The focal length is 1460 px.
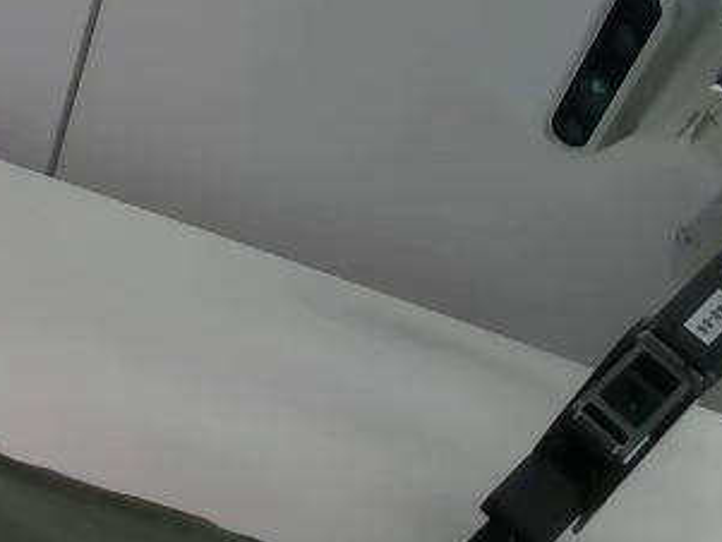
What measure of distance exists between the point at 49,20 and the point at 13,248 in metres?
0.18

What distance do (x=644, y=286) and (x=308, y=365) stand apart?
0.24 meters

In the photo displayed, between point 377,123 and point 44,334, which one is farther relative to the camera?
point 377,123

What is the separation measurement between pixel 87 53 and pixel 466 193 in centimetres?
21.3

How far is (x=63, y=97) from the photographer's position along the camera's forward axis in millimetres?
769

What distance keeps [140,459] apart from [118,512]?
0.186 ft

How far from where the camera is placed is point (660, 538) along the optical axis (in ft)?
1.90

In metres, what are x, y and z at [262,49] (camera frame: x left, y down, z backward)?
(0.051, -0.116, -0.753)

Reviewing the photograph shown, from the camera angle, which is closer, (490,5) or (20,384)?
(20,384)

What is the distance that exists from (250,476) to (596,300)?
0.32 m

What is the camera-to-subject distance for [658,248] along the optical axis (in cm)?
77.0

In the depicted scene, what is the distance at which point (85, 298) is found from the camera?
607 millimetres

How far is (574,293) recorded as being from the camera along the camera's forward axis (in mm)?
784

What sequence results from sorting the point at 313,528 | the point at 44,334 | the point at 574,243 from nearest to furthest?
the point at 313,528
the point at 44,334
the point at 574,243

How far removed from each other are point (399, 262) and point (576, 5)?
16.4cm

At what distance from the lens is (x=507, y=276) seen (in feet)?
2.57

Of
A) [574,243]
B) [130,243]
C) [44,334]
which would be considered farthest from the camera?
[574,243]

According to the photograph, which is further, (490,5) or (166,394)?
(490,5)

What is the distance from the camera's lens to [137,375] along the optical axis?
55.7cm

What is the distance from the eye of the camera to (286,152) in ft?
2.53

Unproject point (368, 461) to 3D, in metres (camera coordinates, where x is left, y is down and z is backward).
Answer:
(-0.002, 0.071, -0.554)

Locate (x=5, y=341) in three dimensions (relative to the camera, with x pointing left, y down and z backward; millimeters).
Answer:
(133, 27, -546)

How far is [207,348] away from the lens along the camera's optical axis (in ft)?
1.96
